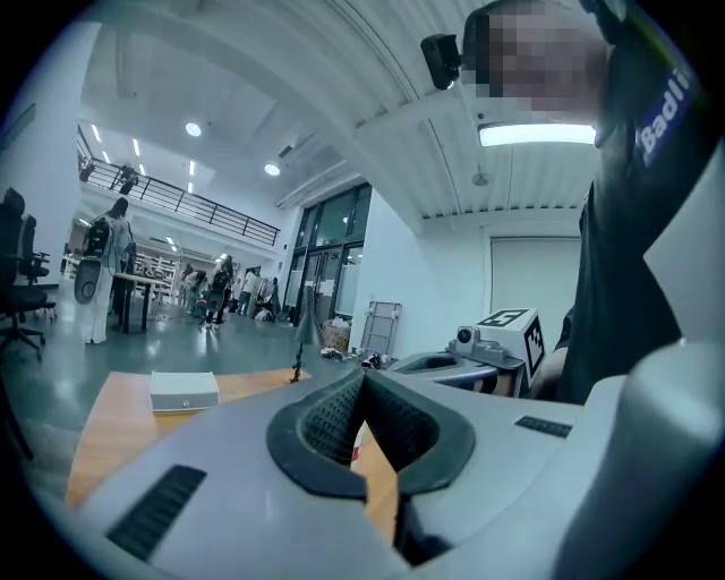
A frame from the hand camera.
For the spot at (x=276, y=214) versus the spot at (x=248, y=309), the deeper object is the spot at (x=276, y=214).
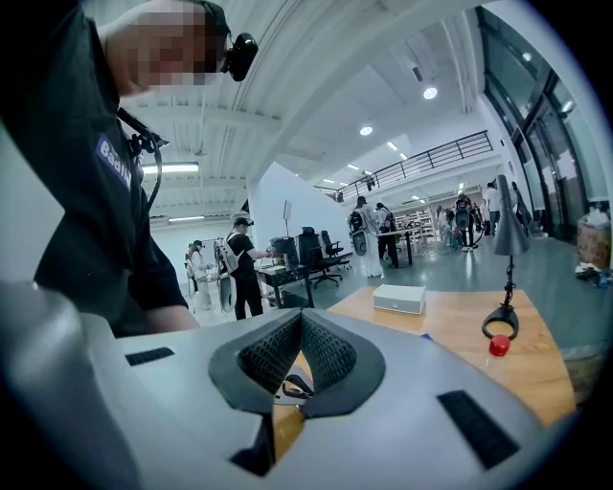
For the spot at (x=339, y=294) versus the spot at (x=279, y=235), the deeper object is the spot at (x=279, y=235).
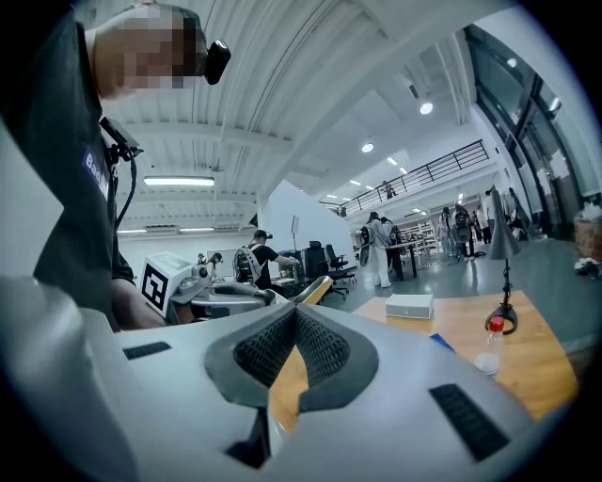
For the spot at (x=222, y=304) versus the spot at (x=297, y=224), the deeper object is the spot at (x=297, y=224).
